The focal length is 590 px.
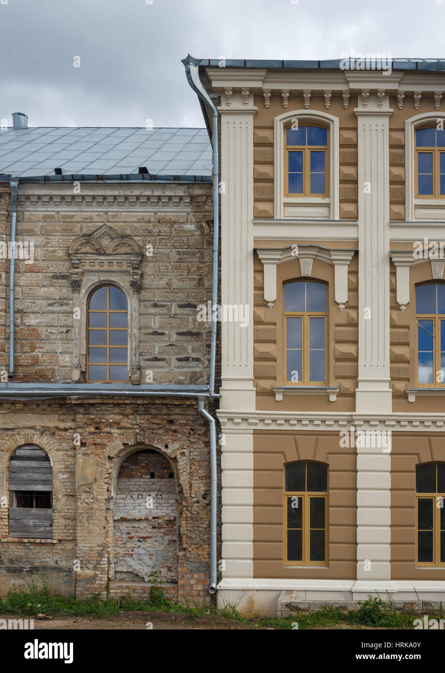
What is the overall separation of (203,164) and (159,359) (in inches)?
211

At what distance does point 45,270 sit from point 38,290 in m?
0.48

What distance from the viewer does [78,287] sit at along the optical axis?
44.7ft

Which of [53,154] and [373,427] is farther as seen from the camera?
[53,154]

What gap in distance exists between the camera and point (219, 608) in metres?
12.0

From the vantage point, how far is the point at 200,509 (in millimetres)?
12539

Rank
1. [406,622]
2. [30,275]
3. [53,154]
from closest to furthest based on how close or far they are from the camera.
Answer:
[406,622] → [30,275] → [53,154]

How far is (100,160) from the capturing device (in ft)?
51.2

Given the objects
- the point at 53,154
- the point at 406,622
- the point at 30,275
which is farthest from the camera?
the point at 53,154

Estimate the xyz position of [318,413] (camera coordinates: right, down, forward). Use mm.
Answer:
(1997, 1599, 12305)

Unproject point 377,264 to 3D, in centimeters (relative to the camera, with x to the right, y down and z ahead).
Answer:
(330, -154, 1255)

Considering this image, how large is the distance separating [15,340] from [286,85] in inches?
326

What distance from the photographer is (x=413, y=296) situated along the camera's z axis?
41.3ft

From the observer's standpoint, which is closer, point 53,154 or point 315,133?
point 315,133

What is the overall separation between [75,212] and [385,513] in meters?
9.57

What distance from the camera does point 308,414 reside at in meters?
12.3

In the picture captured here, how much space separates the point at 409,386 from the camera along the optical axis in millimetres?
12461

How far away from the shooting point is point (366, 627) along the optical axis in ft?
37.1

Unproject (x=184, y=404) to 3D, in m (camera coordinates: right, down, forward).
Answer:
(-0.81, 1.45, 12.60)

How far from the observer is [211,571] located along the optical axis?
12.2 m

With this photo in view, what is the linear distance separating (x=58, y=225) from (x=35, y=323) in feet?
7.70

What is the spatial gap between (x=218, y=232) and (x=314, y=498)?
6.03 metres

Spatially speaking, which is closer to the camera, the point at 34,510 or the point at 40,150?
the point at 34,510
